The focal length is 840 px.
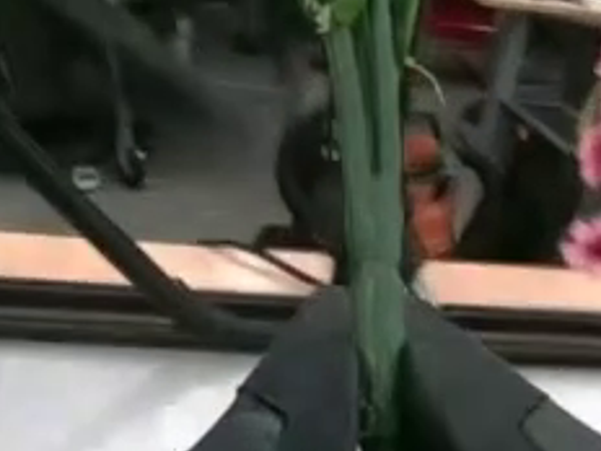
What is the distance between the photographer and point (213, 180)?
296.3 centimetres

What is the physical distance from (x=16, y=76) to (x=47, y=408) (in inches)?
16.11

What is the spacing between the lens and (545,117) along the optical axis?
259.7 cm

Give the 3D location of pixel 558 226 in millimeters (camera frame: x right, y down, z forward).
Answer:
(727, 1, 2383)

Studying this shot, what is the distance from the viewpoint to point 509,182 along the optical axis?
2.618 metres

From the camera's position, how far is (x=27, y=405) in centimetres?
62.5

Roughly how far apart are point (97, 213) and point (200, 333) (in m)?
0.134

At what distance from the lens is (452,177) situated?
235.4 cm

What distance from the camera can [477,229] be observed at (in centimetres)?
257.7

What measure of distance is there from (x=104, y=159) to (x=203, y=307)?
2.265 meters

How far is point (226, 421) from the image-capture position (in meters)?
0.070

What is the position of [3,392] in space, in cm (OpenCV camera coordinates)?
(-22.4, 12.5, 63.5)

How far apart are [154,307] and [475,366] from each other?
0.674 m

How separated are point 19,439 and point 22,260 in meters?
0.238

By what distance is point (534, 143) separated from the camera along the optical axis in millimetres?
2475

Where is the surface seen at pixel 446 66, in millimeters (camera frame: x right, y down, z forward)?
(659, -723, 3763)

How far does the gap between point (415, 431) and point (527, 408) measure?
0.011 metres

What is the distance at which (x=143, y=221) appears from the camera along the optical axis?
2.636 m
